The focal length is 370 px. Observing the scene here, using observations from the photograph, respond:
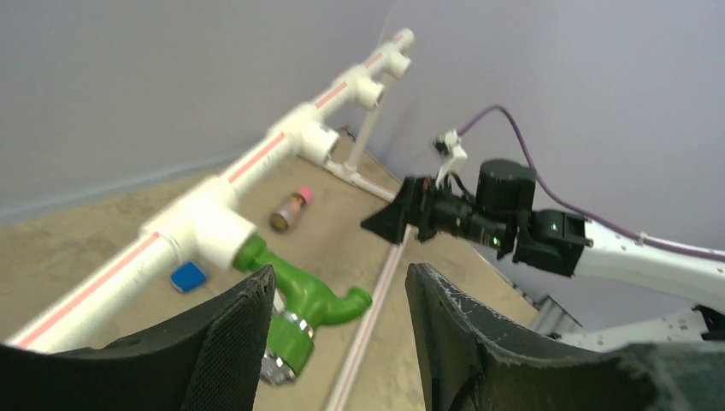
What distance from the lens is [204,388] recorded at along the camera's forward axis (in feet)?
0.252

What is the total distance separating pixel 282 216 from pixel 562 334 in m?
0.664

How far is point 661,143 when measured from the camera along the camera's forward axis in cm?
63.9

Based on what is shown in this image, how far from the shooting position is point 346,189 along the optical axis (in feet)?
3.000

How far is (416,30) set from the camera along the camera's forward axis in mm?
887

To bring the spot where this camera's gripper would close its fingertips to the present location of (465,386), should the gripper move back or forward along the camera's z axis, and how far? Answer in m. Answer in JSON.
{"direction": "back", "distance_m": 0.070}

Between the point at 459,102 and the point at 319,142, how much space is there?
61.6cm

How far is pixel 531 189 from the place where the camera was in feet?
1.444

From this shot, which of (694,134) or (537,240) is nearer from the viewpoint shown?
(537,240)

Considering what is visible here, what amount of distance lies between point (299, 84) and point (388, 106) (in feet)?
0.908

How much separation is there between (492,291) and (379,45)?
67.2cm

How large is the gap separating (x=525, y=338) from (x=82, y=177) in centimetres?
77.5

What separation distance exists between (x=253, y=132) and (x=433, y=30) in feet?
1.582

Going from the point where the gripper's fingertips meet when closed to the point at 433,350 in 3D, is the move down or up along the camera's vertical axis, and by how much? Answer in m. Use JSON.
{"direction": "down", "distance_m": 0.018}

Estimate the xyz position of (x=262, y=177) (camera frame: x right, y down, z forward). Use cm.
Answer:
(-8.7, -2.6, 30.1)

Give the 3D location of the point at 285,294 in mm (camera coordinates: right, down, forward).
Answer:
(-56, 58, 247)

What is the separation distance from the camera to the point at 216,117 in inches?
29.39

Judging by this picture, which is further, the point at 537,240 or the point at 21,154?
the point at 21,154

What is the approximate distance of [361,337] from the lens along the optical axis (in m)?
0.634

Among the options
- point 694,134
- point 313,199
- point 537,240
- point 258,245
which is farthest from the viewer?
point 313,199

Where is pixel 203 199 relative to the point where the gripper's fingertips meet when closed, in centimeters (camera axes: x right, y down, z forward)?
(-10.4, -3.1, 10.1)

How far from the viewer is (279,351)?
212mm

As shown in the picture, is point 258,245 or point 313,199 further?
point 313,199

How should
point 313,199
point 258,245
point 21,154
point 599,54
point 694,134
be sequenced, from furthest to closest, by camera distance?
point 313,199 → point 599,54 → point 694,134 → point 21,154 → point 258,245

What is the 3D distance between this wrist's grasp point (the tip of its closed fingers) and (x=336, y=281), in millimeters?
584

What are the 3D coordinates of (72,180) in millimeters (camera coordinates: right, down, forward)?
(-509, -50, 625)

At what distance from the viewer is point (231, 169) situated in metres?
0.282
